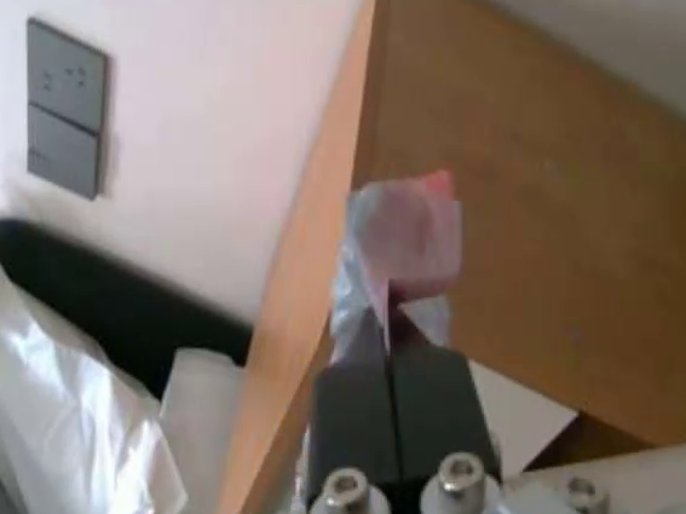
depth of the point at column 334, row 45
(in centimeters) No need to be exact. 60
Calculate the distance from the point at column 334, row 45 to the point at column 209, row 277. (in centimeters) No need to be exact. 34
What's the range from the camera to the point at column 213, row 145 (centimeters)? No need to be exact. 69
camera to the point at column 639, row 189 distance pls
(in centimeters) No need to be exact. 48
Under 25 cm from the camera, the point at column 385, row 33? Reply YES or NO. NO
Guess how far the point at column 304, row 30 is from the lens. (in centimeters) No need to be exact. 59
